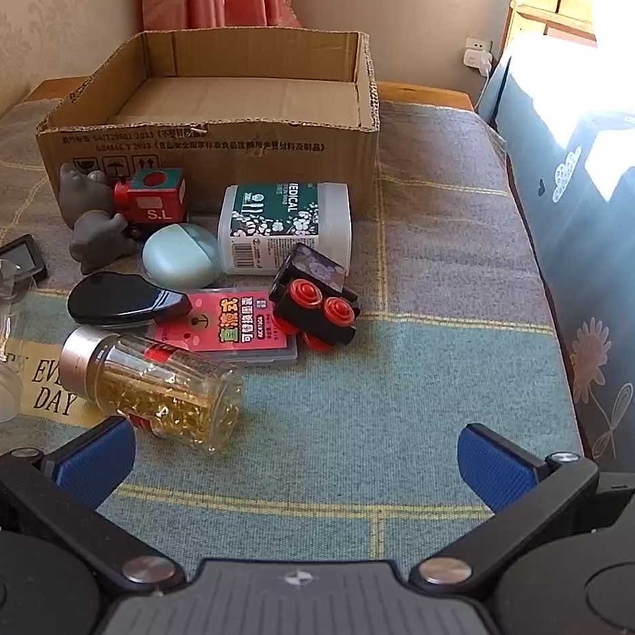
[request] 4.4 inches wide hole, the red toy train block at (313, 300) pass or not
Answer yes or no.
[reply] Yes
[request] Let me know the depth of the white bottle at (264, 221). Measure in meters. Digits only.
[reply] 0.307
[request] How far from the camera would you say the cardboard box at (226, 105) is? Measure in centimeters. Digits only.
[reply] 46.9
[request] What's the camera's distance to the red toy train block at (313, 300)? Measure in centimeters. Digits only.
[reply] 27.0
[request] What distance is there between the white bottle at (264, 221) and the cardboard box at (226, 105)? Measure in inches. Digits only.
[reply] 8.9
